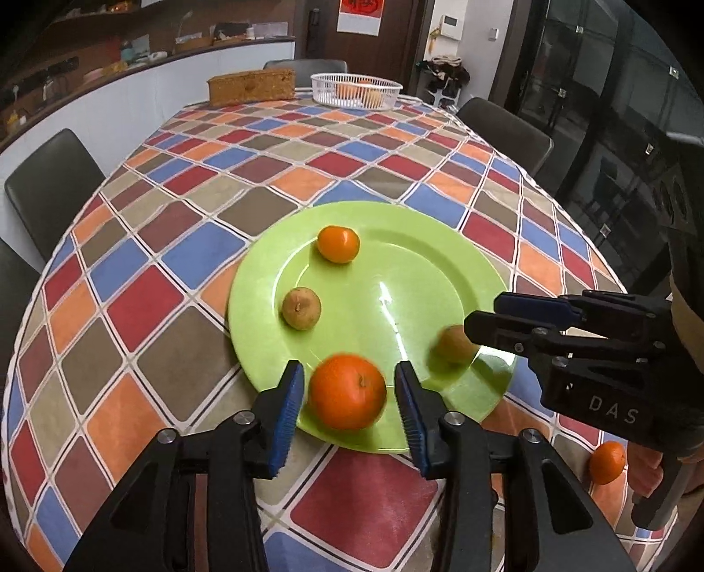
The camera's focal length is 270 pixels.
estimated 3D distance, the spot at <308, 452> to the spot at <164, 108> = 80.2 inches
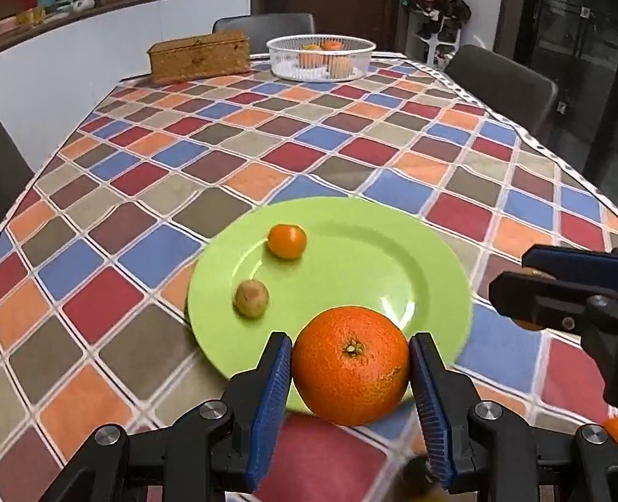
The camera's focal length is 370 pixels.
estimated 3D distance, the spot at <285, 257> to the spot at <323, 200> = 3.3 inches
